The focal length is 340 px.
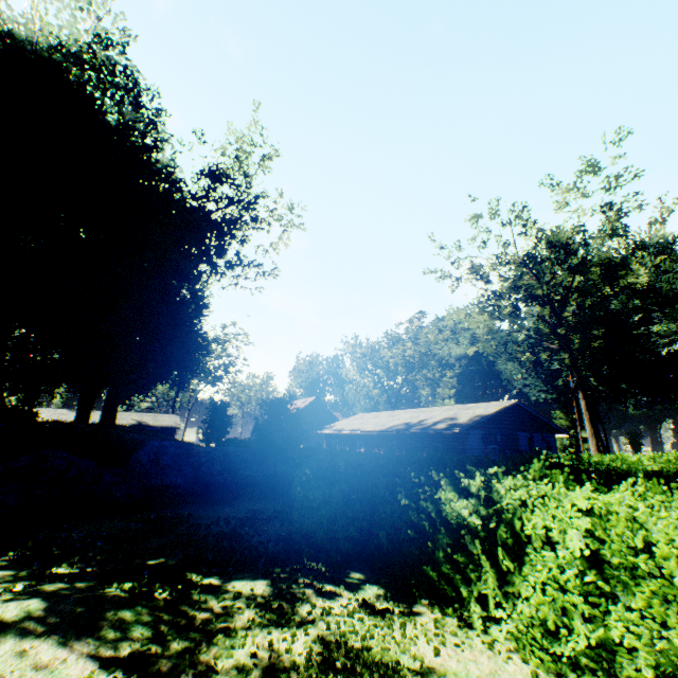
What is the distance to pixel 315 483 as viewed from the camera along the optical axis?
28.4 feet

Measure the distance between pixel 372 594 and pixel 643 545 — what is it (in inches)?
182

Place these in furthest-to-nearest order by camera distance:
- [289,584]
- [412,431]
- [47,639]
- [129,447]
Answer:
[412,431] → [129,447] → [289,584] → [47,639]

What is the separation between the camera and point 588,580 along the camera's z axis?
13.9 ft

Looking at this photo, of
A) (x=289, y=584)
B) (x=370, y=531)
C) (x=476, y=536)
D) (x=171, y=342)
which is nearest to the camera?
(x=476, y=536)

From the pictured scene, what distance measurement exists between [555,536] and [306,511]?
220 inches

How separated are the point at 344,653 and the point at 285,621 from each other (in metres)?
1.10

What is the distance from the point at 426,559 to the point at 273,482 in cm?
1231

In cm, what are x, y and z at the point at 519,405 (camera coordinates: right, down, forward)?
(1324, 485, 2484)

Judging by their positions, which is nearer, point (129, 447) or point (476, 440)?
point (129, 447)

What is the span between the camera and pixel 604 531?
4.51 m

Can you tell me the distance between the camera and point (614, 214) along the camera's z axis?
84.0 feet

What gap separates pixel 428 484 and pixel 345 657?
339 cm

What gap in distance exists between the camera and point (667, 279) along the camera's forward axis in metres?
50.1

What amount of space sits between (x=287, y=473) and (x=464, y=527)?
1548 centimetres

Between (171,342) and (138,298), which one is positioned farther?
(171,342)

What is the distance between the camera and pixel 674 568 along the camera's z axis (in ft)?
11.9

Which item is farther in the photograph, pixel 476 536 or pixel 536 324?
pixel 536 324

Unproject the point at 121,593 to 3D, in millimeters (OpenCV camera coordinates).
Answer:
(-3550, 4154, 5527)

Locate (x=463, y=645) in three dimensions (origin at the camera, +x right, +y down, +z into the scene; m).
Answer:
(1.84, 4.53, 5.01)

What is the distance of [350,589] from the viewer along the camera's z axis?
6664 millimetres

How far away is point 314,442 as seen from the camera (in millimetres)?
63500

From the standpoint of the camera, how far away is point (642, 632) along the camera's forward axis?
3799mm
